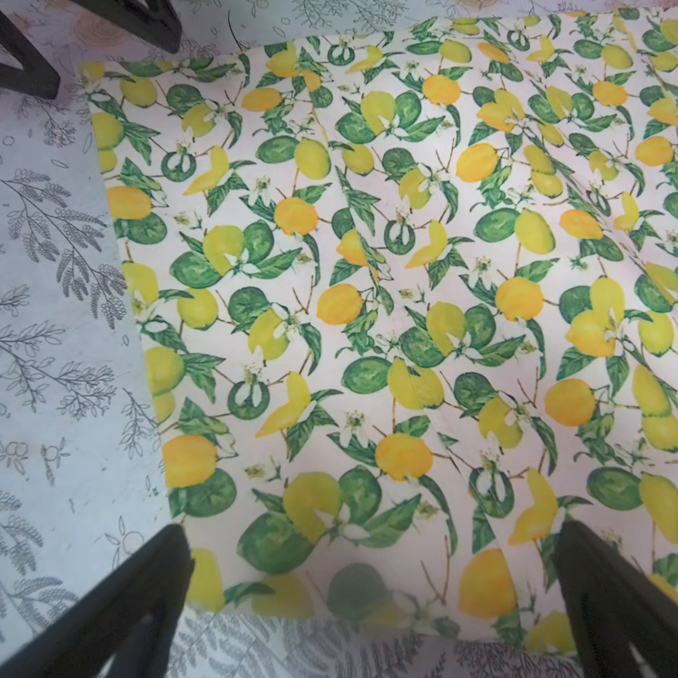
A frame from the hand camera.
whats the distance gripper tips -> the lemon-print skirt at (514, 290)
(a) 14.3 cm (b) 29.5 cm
(a)
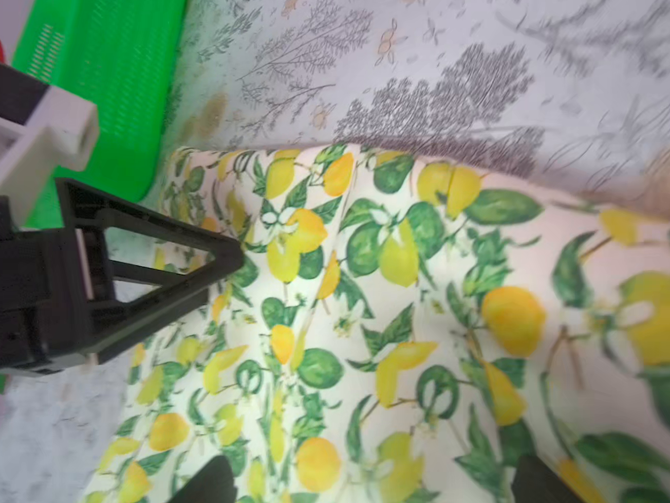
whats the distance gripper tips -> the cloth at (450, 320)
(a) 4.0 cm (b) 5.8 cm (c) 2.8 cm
(b)
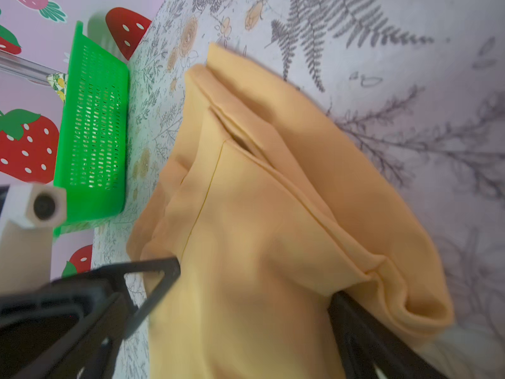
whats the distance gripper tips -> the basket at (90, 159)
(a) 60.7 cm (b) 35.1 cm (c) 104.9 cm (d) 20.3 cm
(b)
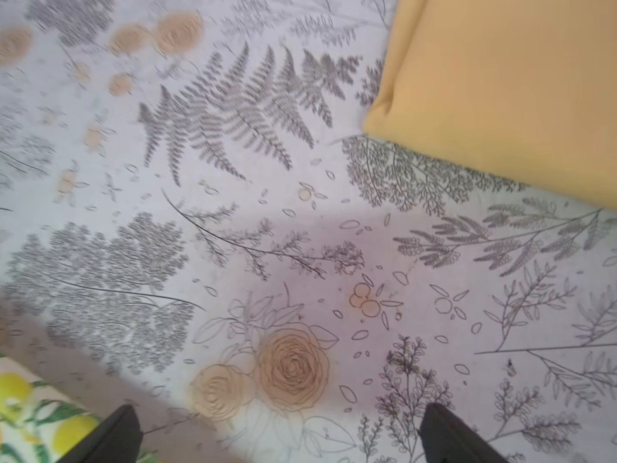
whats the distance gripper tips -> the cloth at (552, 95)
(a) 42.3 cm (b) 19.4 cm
(b)
